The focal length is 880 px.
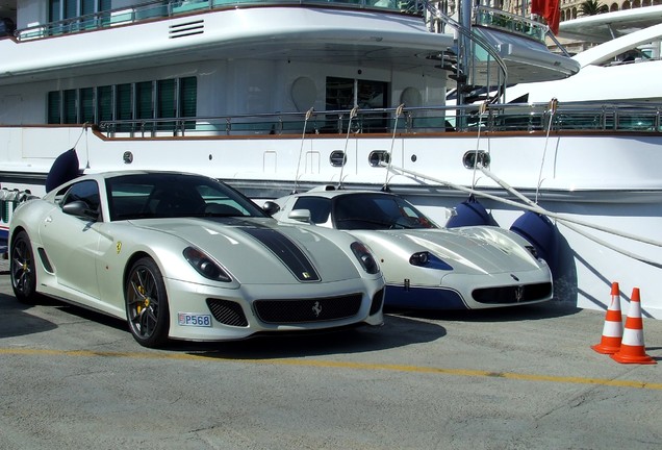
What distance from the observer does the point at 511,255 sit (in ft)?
30.3

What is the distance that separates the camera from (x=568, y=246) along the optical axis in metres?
10.2

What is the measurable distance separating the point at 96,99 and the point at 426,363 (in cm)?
1332

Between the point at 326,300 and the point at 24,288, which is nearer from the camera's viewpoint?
the point at 326,300

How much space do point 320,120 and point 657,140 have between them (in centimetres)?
495

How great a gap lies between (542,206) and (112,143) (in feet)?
27.6

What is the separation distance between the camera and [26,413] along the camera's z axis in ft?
16.1

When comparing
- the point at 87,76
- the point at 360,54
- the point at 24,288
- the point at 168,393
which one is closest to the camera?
the point at 168,393

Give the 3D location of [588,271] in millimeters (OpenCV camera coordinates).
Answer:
(2929, 527, 10039)

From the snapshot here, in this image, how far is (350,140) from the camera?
12.4 m

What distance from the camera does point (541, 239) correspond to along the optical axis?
10.1 meters

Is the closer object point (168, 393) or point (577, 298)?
point (168, 393)

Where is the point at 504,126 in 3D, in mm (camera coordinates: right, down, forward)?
(2167, -1230, 11039)

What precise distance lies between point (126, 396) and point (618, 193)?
6410 millimetres

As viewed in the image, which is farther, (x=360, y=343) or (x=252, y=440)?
(x=360, y=343)

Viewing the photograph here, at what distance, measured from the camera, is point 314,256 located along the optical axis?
6.84m

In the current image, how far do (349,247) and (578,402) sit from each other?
7.82ft

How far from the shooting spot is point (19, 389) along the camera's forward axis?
542 centimetres

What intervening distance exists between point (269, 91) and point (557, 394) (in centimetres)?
1044

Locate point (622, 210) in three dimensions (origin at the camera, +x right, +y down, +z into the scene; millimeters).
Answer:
(3250, -156, 9828)

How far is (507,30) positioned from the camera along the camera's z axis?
1648 cm

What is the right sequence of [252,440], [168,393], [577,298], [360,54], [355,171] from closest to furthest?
[252,440], [168,393], [577,298], [355,171], [360,54]

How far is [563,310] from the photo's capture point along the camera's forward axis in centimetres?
977
